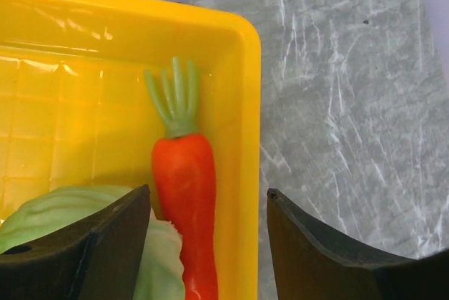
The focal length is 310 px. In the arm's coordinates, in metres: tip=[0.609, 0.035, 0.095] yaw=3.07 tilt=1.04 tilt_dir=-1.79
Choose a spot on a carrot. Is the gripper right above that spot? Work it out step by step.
Carrot: at (182, 152)
Going straight down, the gripper lands at: (192, 195)
Offset right in the image ≈ -0.006 m
Offset up in the image ≈ 0.028 m
Image right, in the arm's axes = (cos(yaw), sin(yaw)) = (cos(3.07), sin(3.07)) = (-0.997, 0.072)
Image up, in the arm's axes = (-sin(yaw), cos(yaw)) = (-0.072, -0.997)
Move = offset right * image right + offset up * image up = -0.006 * (-0.997, 0.072) + 0.028 * (-0.072, -0.997) = (0.004, -0.028) m
New position = tip + move = (0.609, 0.035) + (0.004, -0.028) = (0.613, 0.007) m
Length of the move = sqrt(0.004^2 + (-0.028)^2) = 0.028 m
Lined up (within 0.02 m)? 0.028 >= 0.02, so no
